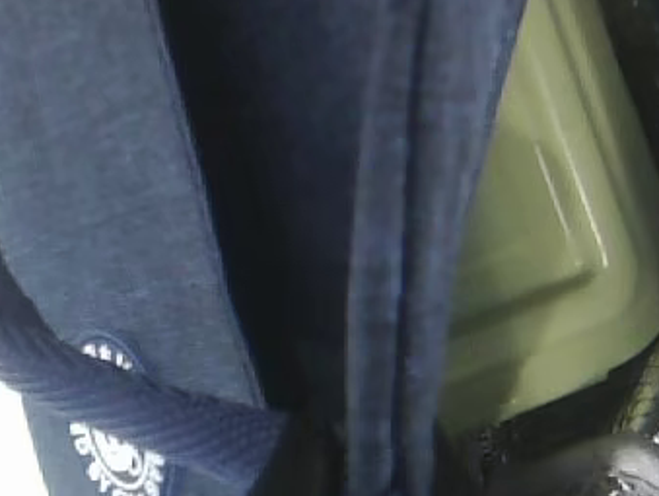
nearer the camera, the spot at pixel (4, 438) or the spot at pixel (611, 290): The spot at pixel (611, 290).
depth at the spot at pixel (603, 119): 0.16 m.
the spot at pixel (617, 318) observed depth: 0.16 m.
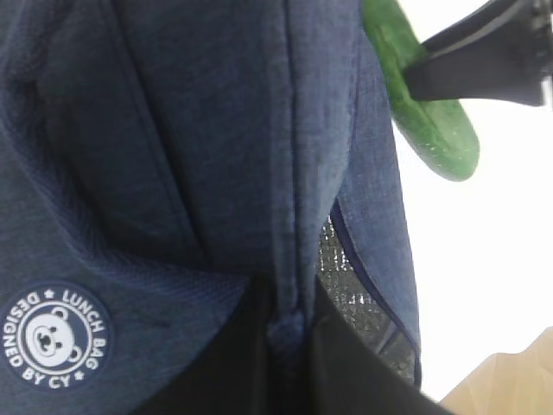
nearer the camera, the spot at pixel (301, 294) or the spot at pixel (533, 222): The spot at pixel (301, 294).
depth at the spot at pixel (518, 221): 0.46 m.
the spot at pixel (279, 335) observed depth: 0.09 m.
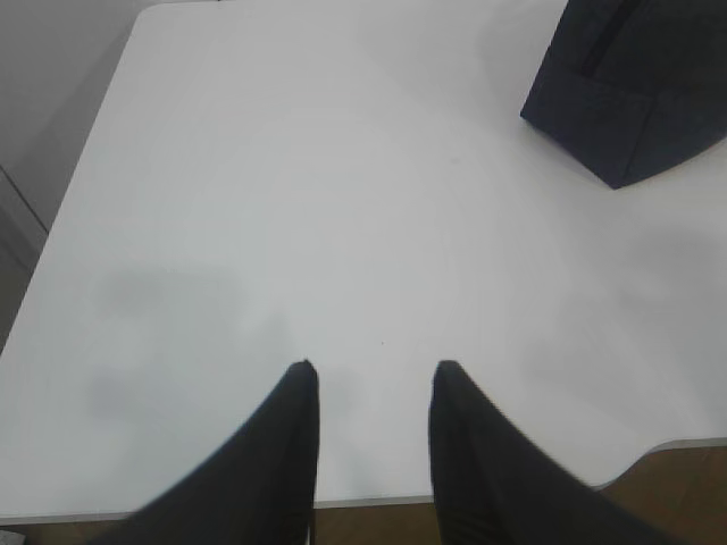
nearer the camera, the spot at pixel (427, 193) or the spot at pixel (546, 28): The spot at pixel (427, 193).
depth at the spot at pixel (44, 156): 0.95 m.
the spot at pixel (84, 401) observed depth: 0.38 m.
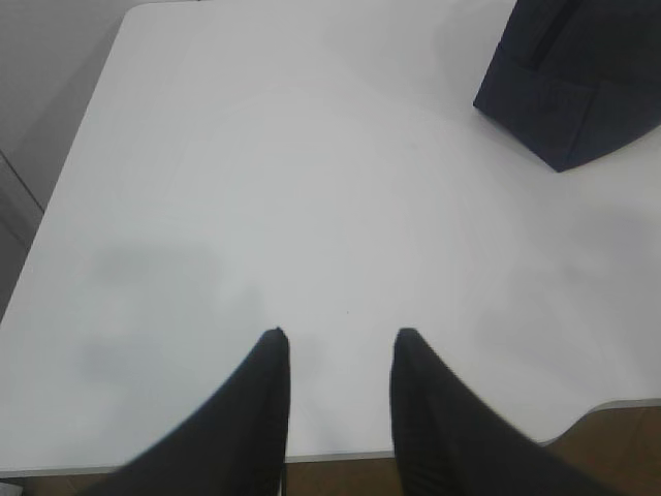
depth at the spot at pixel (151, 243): 0.45 m.
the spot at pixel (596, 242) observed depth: 0.43 m.
